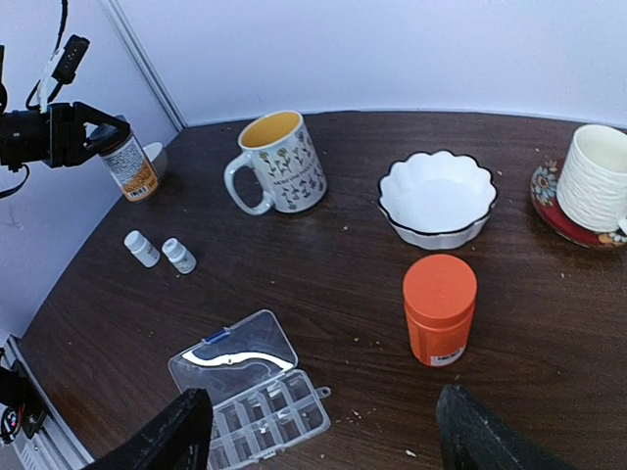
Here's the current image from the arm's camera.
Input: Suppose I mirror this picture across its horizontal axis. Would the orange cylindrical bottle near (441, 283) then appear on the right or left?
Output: Right.
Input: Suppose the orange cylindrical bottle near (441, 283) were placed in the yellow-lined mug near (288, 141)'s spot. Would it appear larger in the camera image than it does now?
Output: No.
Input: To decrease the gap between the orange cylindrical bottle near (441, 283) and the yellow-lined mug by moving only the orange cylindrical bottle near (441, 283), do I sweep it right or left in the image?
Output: Left.
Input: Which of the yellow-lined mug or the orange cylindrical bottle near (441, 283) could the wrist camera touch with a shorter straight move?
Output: The orange cylindrical bottle.
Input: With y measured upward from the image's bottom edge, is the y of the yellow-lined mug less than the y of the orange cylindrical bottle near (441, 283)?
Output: No.
